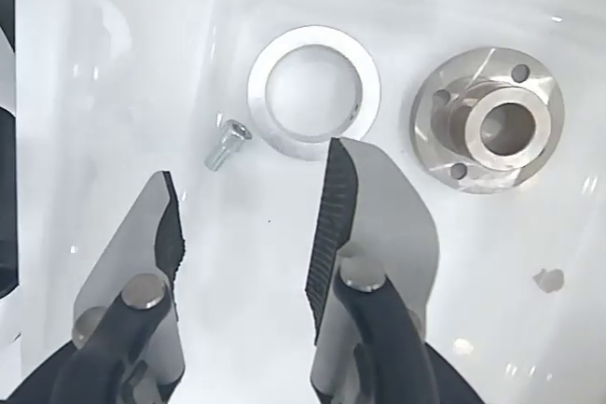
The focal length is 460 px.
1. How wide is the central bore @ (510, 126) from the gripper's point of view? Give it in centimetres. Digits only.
2.0
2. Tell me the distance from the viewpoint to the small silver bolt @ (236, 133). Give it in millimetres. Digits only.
199
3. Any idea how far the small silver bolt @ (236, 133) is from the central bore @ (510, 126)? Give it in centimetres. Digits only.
11.0
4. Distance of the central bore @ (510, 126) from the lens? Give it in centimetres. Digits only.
17.1
